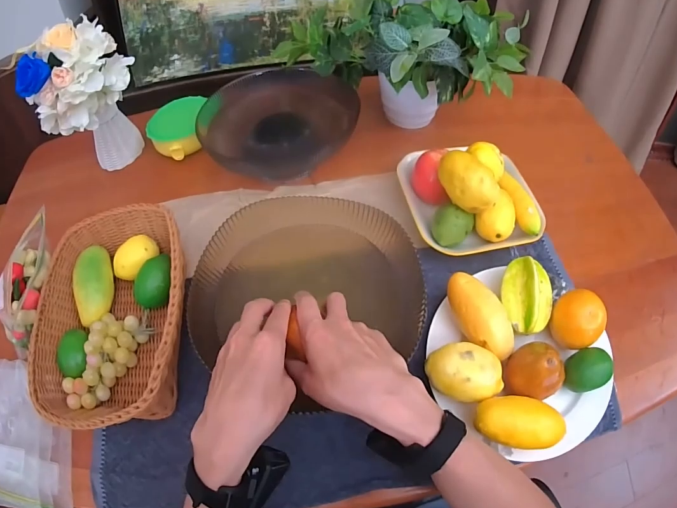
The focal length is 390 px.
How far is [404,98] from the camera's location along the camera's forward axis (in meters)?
0.65

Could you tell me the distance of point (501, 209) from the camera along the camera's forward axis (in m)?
0.48

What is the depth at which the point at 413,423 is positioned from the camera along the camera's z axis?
28.7cm

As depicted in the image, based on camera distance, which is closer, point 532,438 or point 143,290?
point 532,438

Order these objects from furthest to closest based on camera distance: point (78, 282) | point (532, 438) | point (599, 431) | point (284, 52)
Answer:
point (284, 52), point (78, 282), point (599, 431), point (532, 438)

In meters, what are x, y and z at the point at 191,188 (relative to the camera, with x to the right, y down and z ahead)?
(-0.249, -0.110, 0.626)

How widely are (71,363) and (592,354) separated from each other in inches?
24.83

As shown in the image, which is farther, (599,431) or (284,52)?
(284,52)

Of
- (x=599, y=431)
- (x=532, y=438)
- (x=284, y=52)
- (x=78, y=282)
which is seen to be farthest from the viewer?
(x=284, y=52)

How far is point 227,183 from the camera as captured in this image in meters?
0.62

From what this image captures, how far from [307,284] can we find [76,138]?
0.64 meters

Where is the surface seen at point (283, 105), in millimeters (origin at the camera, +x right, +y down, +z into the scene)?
(-92, -245, 611)

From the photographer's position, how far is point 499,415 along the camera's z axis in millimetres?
337

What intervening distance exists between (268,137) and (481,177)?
319 mm

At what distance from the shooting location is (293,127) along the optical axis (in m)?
0.58

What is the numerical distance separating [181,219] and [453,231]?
0.40 meters

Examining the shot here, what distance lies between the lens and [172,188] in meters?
0.63

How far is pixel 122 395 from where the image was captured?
416 mm

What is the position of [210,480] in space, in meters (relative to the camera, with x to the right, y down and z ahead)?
(-0.105, 0.181, 0.265)

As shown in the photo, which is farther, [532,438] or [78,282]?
[78,282]

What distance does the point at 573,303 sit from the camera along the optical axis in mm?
407

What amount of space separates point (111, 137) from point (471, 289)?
0.65 m

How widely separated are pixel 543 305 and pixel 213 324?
0.40 metres
